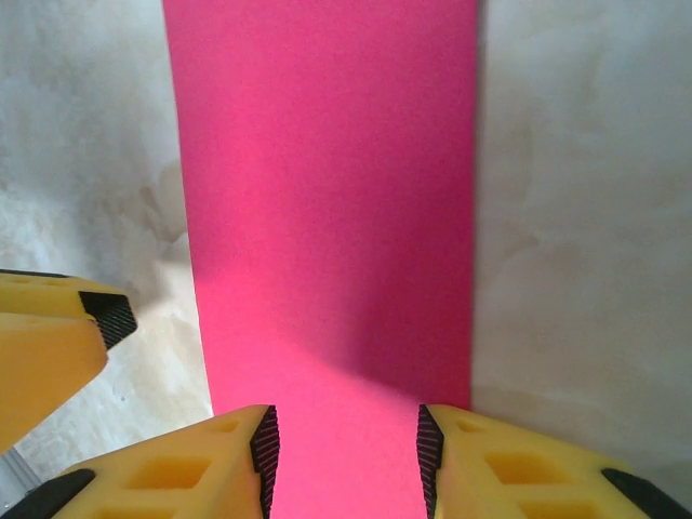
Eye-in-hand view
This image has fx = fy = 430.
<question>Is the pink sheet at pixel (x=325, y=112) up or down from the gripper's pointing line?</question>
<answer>up</answer>
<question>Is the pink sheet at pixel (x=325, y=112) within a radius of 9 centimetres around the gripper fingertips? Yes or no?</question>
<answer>yes</answer>
